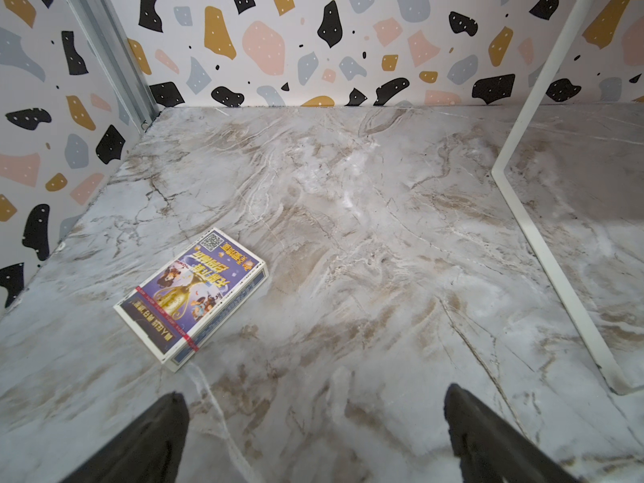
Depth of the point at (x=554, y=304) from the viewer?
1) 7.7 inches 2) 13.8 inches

1)

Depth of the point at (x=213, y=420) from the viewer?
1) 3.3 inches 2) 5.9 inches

2)

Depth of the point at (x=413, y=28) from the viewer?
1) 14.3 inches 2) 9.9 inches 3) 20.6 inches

1)

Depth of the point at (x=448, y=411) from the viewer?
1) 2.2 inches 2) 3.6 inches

2)

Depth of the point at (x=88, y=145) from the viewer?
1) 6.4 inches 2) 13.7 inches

2)

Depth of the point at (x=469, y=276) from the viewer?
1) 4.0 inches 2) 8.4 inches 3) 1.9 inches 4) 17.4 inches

2)

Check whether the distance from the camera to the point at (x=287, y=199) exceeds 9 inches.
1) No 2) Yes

2)

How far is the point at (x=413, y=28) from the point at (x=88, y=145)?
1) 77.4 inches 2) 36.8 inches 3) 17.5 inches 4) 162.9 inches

3)

